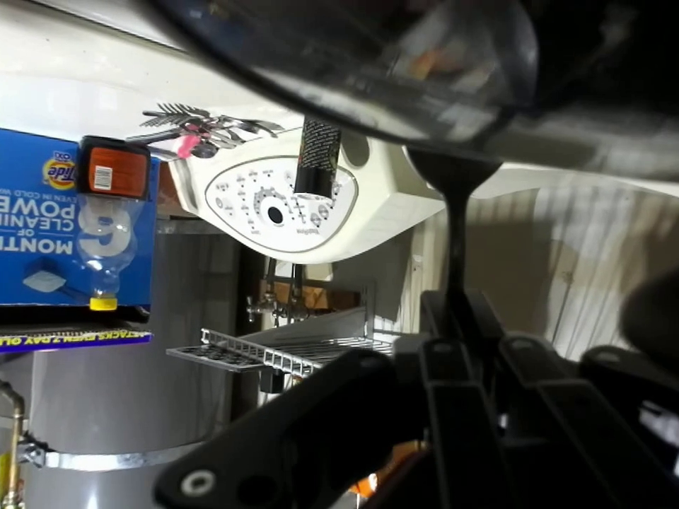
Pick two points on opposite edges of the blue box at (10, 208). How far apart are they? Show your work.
True size: about 24.3 cm
Edge pixels: (4, 304), (16, 132)
Apparent size = sqrt((16 - 4)^2 + (304 - 132)^2) = 172 px
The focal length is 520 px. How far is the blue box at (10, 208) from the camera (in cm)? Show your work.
Depth = focal length * true size / apparent size = 520 * 24.3 / 172 = 73.5 cm
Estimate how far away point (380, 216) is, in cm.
59.0
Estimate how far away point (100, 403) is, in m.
1.168
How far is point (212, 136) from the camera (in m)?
0.662
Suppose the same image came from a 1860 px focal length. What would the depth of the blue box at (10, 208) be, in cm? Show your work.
Depth = focal length * true size / apparent size = 1860 * 24.3 / 172 = 262.8 cm
